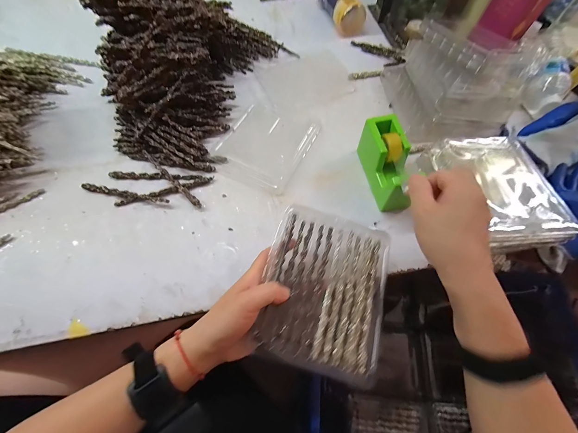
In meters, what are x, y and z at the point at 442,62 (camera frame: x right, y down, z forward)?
(0.305, -0.306, 0.516)

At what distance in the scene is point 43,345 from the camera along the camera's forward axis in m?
0.335

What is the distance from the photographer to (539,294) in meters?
0.714

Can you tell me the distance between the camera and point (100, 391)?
9.93 inches

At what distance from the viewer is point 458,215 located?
0.250 metres

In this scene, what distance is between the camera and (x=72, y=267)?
37.3cm

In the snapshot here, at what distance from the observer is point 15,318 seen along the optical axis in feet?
1.104

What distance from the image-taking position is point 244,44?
580 mm

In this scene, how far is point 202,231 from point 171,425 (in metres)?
0.235

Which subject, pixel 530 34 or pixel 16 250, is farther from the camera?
pixel 530 34

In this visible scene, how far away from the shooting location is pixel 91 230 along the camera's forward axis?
15.72 inches

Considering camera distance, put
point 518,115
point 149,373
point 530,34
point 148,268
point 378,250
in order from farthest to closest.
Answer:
point 530,34 → point 518,115 → point 148,268 → point 378,250 → point 149,373

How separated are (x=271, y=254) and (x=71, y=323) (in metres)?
0.277

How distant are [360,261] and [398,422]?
1.646ft

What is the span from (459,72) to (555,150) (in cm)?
21.4

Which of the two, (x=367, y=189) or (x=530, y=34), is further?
(x=530, y=34)

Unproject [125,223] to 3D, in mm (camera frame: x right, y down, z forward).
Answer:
(-254, 10, 405)

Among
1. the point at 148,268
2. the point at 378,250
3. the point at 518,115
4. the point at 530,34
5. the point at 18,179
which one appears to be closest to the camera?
the point at 378,250

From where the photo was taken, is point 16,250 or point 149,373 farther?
point 16,250

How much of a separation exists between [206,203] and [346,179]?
23.7 cm

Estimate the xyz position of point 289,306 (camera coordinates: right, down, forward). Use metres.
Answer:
(0.000, 0.105, 0.306)

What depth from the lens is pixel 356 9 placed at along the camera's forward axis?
59.7cm

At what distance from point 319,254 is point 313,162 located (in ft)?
0.627
